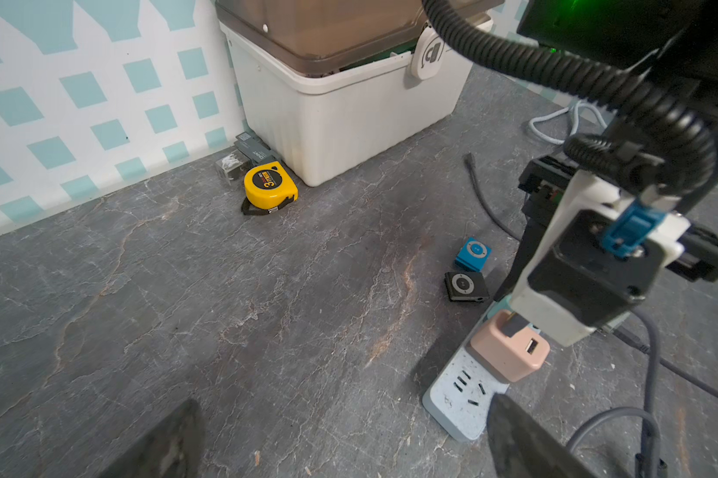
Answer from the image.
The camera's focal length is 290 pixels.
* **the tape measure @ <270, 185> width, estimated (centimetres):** 5.8
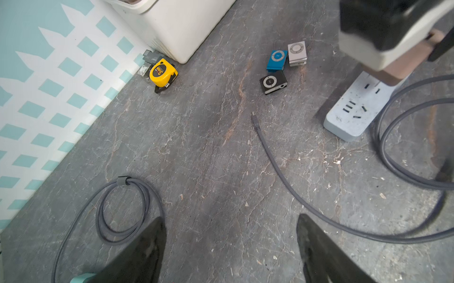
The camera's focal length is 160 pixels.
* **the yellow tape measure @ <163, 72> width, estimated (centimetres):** 5.4
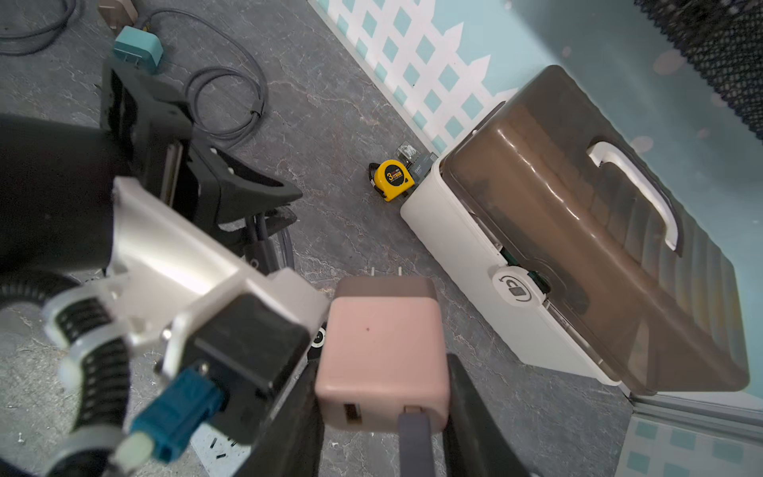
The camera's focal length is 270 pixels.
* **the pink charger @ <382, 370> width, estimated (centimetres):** 3.8
